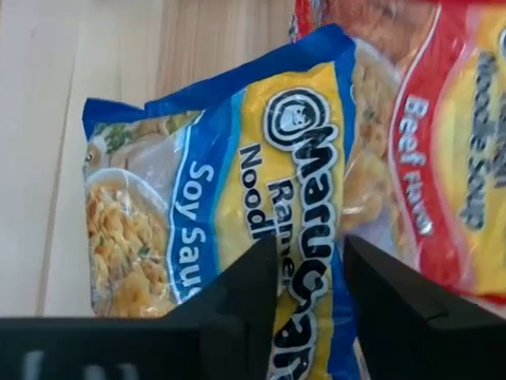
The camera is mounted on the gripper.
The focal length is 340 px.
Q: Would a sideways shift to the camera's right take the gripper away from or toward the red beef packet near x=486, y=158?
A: toward
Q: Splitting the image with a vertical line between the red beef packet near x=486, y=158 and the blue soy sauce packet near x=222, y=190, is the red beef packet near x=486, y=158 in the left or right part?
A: right
